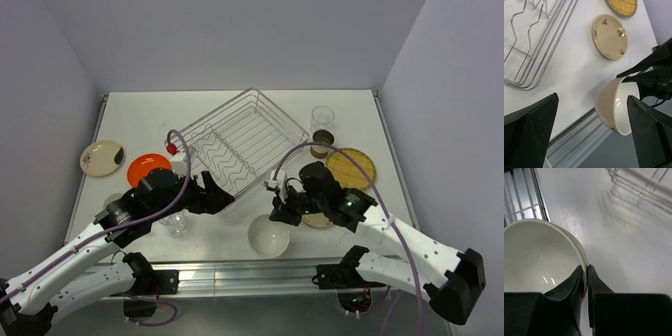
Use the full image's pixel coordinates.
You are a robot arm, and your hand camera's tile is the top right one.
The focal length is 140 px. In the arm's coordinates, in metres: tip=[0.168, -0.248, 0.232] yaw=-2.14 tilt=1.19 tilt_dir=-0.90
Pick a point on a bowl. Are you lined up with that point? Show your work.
Bowl: at (615, 105)
Where the gripper would land, going straight down: (532, 101)
Offset right in the image: about 0.087 m
Offset up in the image: about -0.006 m
Image right, in the arm's axes = (cos(yaw), sin(yaw)) = (cos(-2.14), sin(-2.14)) = (-0.539, -0.842)
Image up, in the arm's axes = (-sin(yaw), cos(yaw)) = (0.842, -0.539)
Move = offset right * image right + offset up * image up = 0.087 * (-0.539, -0.842) + (-0.006) * (0.842, -0.539) = (-0.052, -0.070) m
Target = tip + move = (0.168, -0.248) + (-0.052, -0.070) = (0.116, -0.318) m
Distance to move = sqrt((-0.052)^2 + (-0.070)^2) = 0.087 m
Lined up (within 0.02 m)? 0.087 >= 0.02, so no
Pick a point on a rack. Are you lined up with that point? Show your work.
Rack: at (521, 39)
Where the gripper would land, going straight down: (532, 101)
Offset right in the image: about -0.039 m
Offset up in the image: about 0.134 m
Image right, in the arm's axes = (cos(yaw), sin(yaw)) = (cos(-2.14), sin(-2.14)) = (-0.539, -0.842)
Image up, in the arm's axes = (-sin(yaw), cos(yaw)) = (0.842, -0.539)
Move = offset right * image right + offset up * image up = -0.039 * (-0.539, -0.842) + 0.134 * (0.842, -0.539) = (0.134, -0.039) m
Target = tip + move = (0.168, -0.248) + (0.134, -0.039) = (0.302, -0.287) m
Distance to move = sqrt(0.134^2 + (-0.039)^2) = 0.140 m
Lined up (within 0.02 m)? 0.140 >= 0.02, so no
